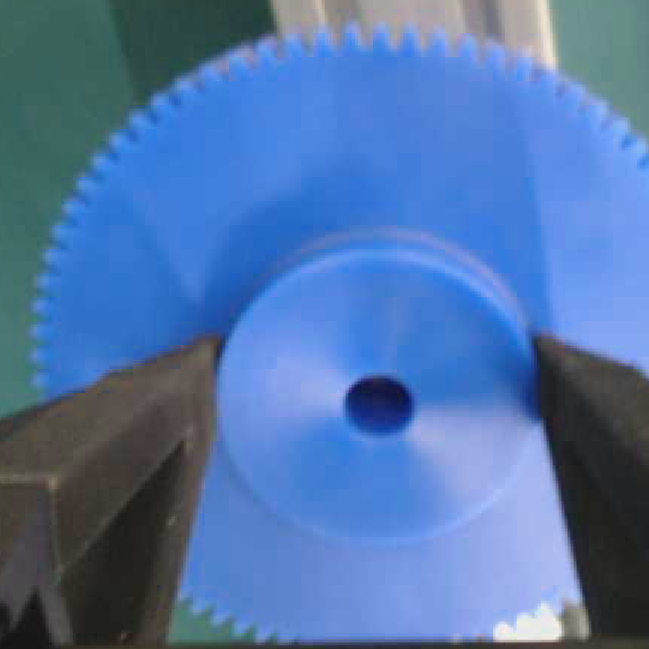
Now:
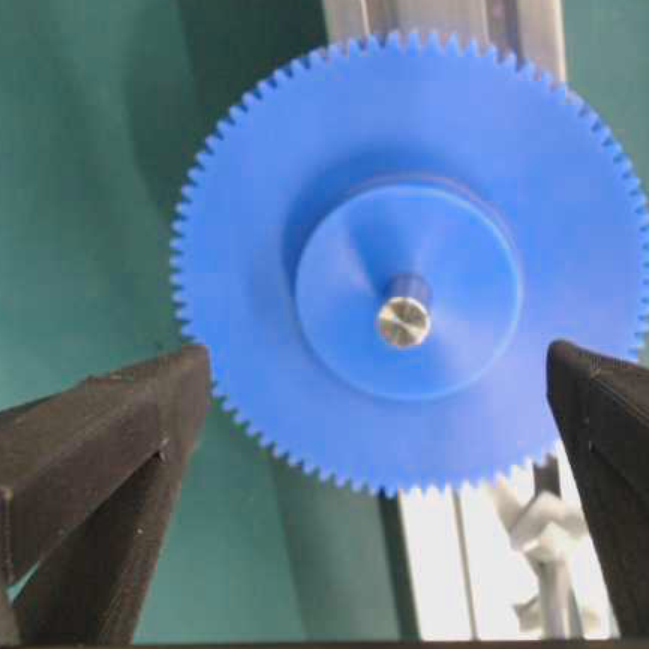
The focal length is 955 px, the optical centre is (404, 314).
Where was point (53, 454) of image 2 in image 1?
on the gripper
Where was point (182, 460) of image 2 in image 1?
on the gripper
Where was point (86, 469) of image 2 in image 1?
on the gripper
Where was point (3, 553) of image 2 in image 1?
on the gripper
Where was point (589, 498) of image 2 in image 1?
on the gripper
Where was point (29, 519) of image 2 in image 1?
on the gripper
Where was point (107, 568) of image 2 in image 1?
on the gripper
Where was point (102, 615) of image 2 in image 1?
on the gripper
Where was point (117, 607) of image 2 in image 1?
on the gripper
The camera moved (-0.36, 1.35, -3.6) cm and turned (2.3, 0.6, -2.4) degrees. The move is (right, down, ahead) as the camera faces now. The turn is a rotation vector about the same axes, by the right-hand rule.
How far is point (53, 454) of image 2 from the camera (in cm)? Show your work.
In image 1: it moves with the camera, so can't triangulate
Estimated depth ≈ 10.9 cm
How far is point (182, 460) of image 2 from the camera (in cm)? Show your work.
In image 1: it moves with the camera, so can't triangulate
Estimated depth ≈ 15.5 cm
